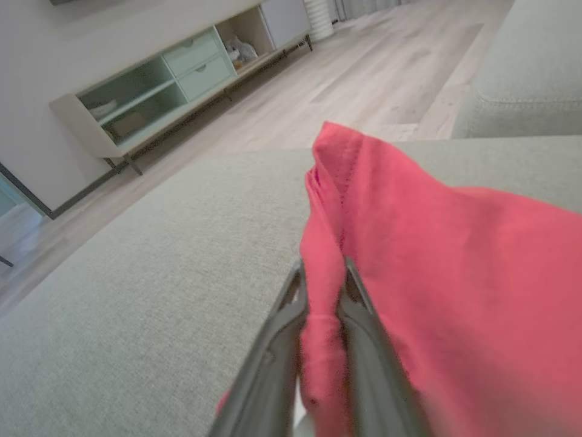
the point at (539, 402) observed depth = 9.0 cm.
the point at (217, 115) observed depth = 225.0 cm.
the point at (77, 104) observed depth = 164.1 cm.
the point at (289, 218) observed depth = 25.8 cm.
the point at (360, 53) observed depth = 213.1 cm.
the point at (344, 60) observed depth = 213.8 cm.
